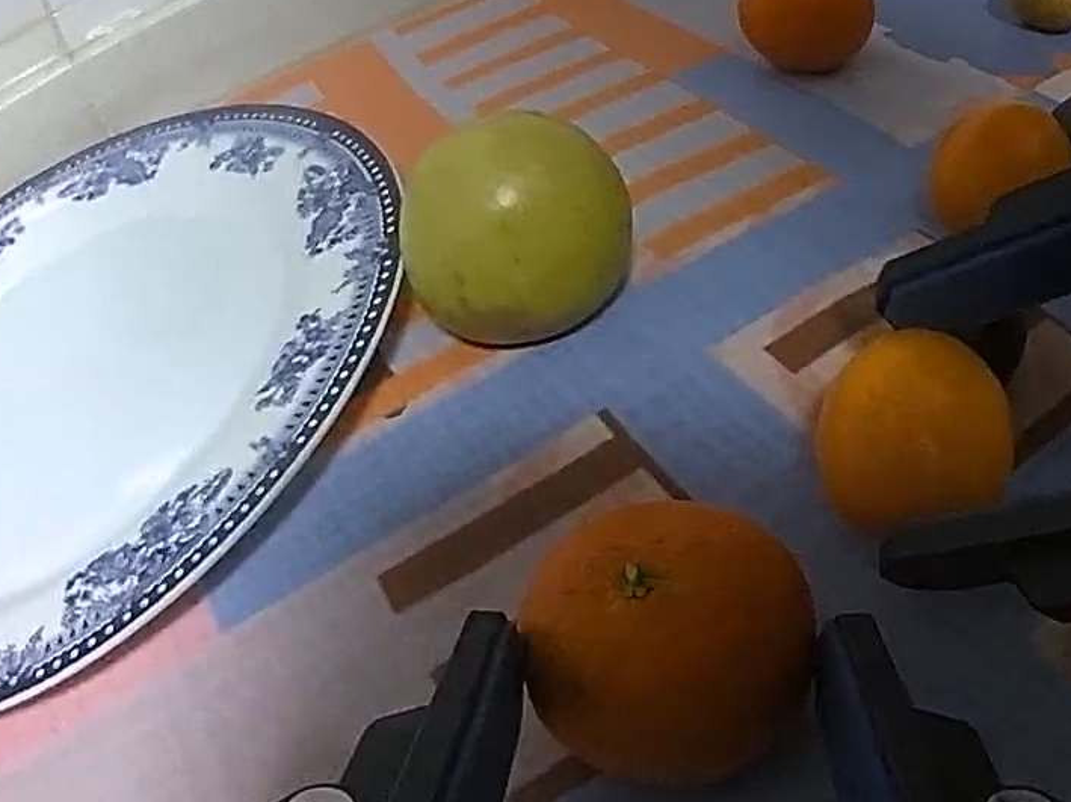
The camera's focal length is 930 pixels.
Looking at the picture, what's the actual width of the green apple at (514, 210)? 4.7 cm
Looking at this photo, what's the depth of the plate at (112, 367)? 20.8 cm
